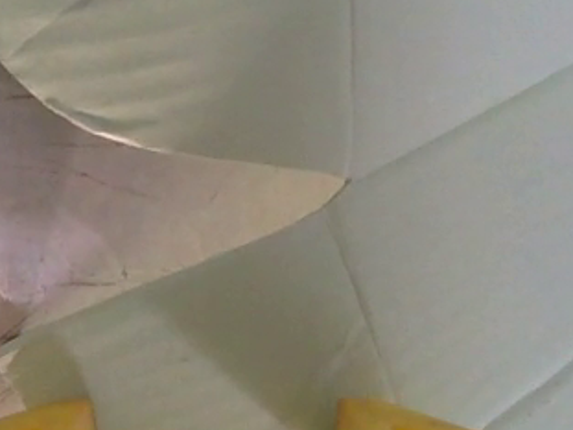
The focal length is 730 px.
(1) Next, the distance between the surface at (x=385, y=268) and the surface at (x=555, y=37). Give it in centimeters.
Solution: ~5.4 cm
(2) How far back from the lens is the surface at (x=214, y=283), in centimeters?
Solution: ~10.0 cm
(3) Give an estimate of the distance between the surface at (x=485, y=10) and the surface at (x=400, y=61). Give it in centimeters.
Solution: ~2.0 cm
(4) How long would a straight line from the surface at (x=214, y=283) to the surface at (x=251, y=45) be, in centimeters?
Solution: ~3.3 cm
